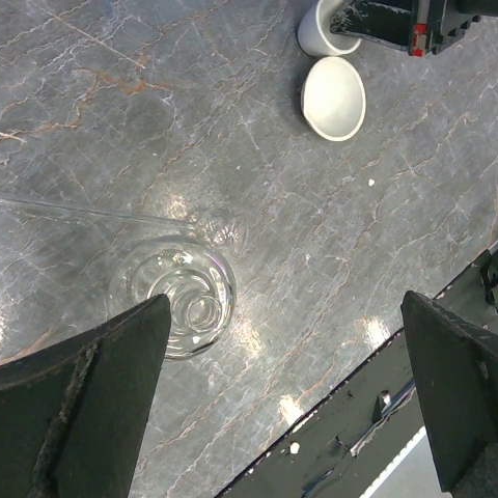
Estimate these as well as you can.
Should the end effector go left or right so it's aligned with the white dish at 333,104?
Right
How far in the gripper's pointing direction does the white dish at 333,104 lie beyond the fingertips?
22.7 cm
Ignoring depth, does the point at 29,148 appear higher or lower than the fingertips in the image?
Higher
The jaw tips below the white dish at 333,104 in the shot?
Yes
